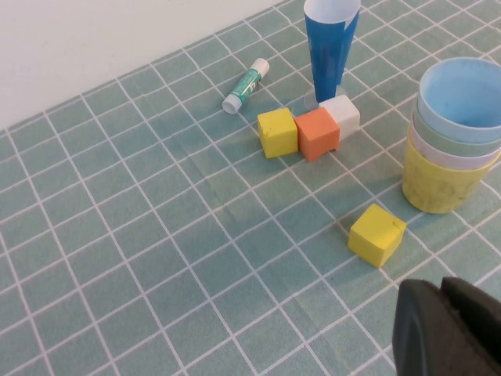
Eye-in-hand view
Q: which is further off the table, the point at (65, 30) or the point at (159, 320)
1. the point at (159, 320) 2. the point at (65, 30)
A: 2
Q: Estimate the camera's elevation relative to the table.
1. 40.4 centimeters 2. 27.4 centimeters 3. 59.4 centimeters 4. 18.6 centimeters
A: 1
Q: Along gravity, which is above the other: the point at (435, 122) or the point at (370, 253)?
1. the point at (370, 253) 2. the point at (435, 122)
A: 2
